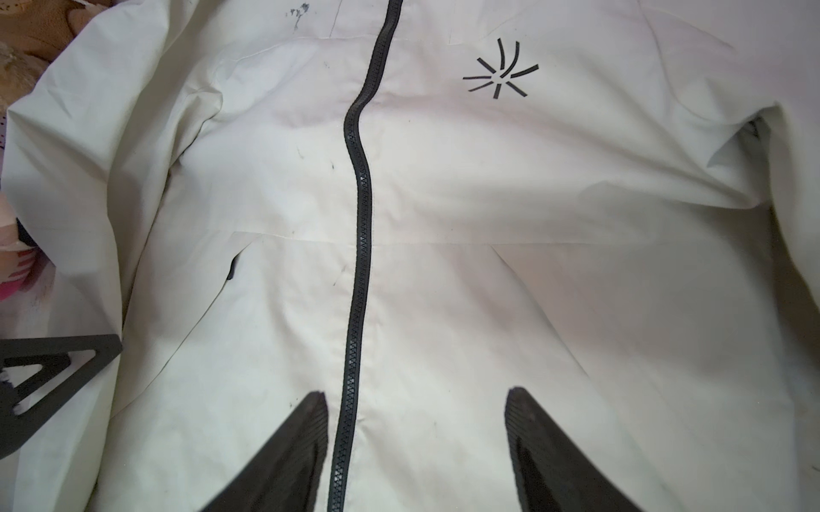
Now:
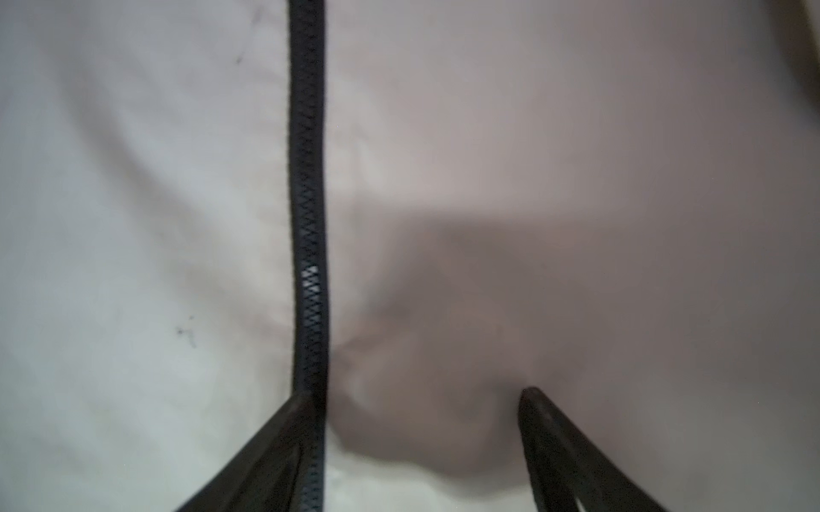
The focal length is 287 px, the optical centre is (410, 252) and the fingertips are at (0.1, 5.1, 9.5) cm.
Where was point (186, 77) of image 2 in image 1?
[312, 289]
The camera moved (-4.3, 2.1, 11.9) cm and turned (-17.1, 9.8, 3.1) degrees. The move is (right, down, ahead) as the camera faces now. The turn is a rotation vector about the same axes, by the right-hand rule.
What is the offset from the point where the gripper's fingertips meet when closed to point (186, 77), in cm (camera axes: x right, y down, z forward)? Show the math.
Same point in image 1: (312, 289)
Lens distortion: small, but non-square pixels can throw off triangulation
Depth by eye ~ 9.6 cm
Right of the camera ~ -7.5 cm
Down from the camera ~ -5.4 cm
Offset = (right, down, depth) - fingertips = (-7.5, -5.4, 9.6) - (0.1, 5.1, 9.5) = (-7.6, -10.5, 0.1) cm
If I closed now, would that point be between the fingertips? no
